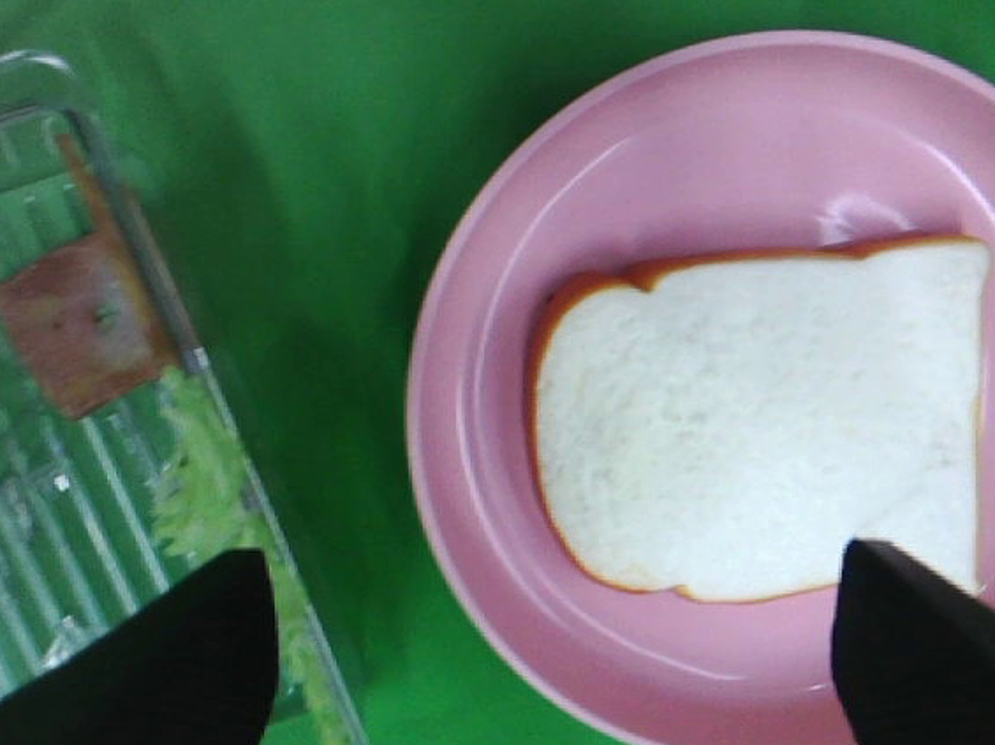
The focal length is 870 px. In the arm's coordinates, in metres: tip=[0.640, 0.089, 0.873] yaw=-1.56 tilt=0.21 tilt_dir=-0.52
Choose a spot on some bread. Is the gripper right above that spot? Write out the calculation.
Bread: at (738, 414)
Going straight down, the gripper lands at: (494, 404)
Offset right in the image ≈ 0.067 m
Offset up in the image ≈ -0.001 m
Image right, in the arm's axes = (cos(yaw), sin(yaw)) = (cos(-1.56), sin(-1.56)) = (0.011, -1.000)
Image up, in the arm's axes = (-sin(yaw), cos(yaw)) = (1.000, 0.011)
Move = offset right × image right + offset up × image up = 0.067 × (0.011, -1.000) + (-0.001) × (1.000, 0.011) = (0.000, -0.067) m
Goal = tip + move = (0.640, 0.089) + (0.000, -0.067) = (0.640, 0.022) m
Length of the move = √(0.000² + (-0.067)²) = 0.067 m
Lined up (within 0.02 m)? 0.067 ≥ 0.02, so no
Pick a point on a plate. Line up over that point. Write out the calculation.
Plate: at (786, 138)
Going straight down, the gripper lands at: (494, 404)
Offset right in the image ≈ 0.082 m
Offset up in the image ≈ 0.076 m
Image right, in the arm's axes = (cos(yaw), sin(yaw)) = (cos(-1.56), sin(-1.56)) = (0.011, -1.000)
Image up, in the arm's axes = (-sin(yaw), cos(yaw)) = (1.000, 0.011)
Move = offset right × image right + offset up × image up = 0.082 × (0.011, -1.000) + 0.076 × (1.000, 0.011) = (0.077, -0.081) m
Goal = tip + move = (0.640, 0.089) + (0.077, -0.081) = (0.717, 0.008) m
Length of the move = √(0.077² + (-0.081)²) = 0.112 m
Lined up before moving (within 0.02 m)? 0.112 ≥ 0.02, so no
